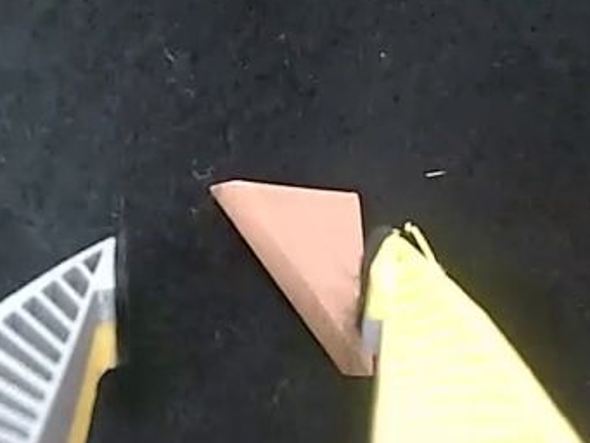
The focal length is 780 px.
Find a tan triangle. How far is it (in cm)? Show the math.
Location: (298, 250)
Edges: (279, 288), (363, 227)
Span in pixels = √((363 − 279)² + (288 − 227)²) = 104 px
Physical span ≈ 2.2 cm
Distance = focal length × physical span / span in pixels = 780 × 2.2 / 104 = 16.5 cm
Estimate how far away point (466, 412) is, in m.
0.092
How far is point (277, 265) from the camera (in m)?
0.166
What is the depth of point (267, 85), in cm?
17.2
